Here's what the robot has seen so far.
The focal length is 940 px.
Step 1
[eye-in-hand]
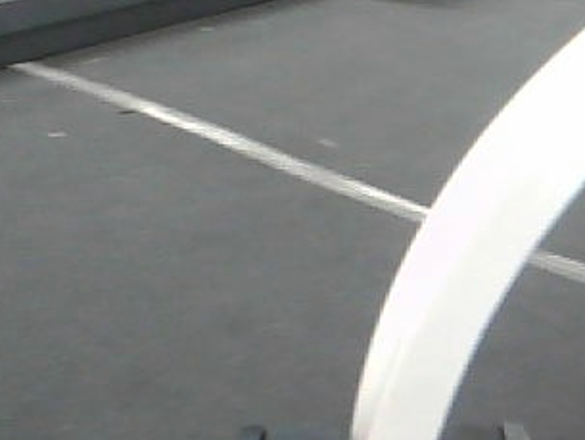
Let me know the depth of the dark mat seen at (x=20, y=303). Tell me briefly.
In this image, the depth of the dark mat seen at (x=20, y=303) is roughly 72.7 cm.
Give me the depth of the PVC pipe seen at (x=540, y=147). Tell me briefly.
The depth of the PVC pipe seen at (x=540, y=147) is 9.2 cm.
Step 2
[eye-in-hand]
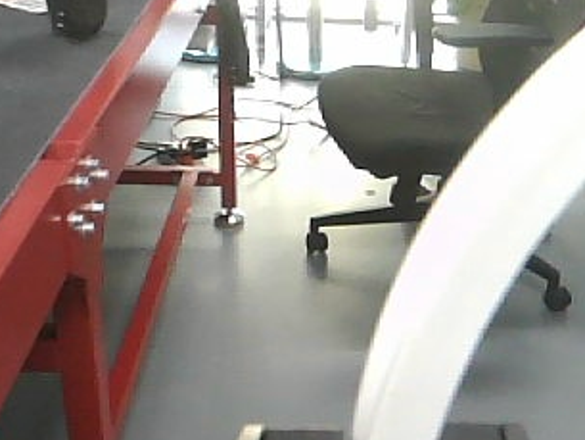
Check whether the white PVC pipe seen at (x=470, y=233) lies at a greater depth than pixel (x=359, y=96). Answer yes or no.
No.
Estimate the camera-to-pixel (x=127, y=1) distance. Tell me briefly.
Pixel (x=127, y=1) appears at a camera distance of 145.2 cm.
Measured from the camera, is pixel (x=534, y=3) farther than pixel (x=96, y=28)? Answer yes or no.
Yes.
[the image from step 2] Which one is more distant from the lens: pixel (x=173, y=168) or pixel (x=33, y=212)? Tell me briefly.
Of pixel (x=173, y=168) and pixel (x=33, y=212), the one sitting further away is pixel (x=173, y=168).
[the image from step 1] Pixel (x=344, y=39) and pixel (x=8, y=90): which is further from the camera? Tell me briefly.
Measured from the camera, the farther of pixel (x=344, y=39) and pixel (x=8, y=90) is pixel (x=344, y=39).
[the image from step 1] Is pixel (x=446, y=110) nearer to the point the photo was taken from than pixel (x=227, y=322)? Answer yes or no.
No.
